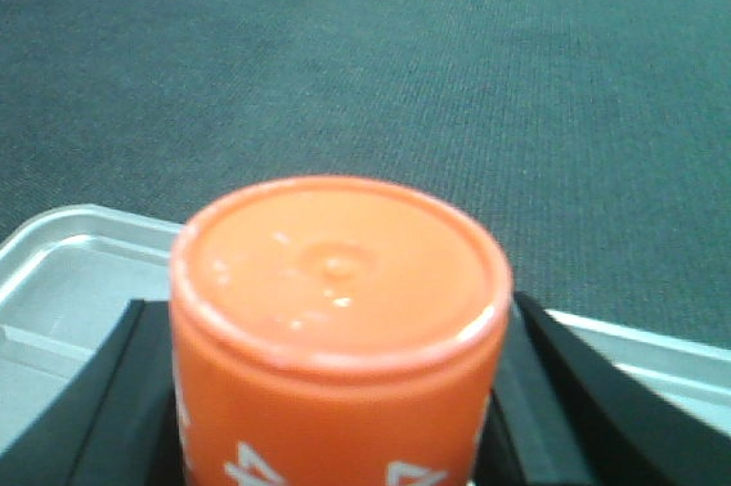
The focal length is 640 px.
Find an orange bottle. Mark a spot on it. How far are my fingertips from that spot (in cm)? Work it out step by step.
Where the fingertips would meet: at (318, 323), depth: about 12.0 cm
Orange bottle: at (340, 302), depth: about 7.7 cm
Ahead = object depth - fingertip depth = 7.7 - 12.0 = -4.3 cm
Right of the fingertips: about 0.3 cm
Down from the fingertips: about -1.3 cm
Straight-line distance = sqrt(ahead^2 + right^2 + down^2) = sqrt((-4.3)^2 + 0.3^2 + (-1.3)^2) = 4.5 cm
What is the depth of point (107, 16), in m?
0.355
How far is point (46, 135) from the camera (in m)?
0.256
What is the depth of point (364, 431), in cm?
6.9
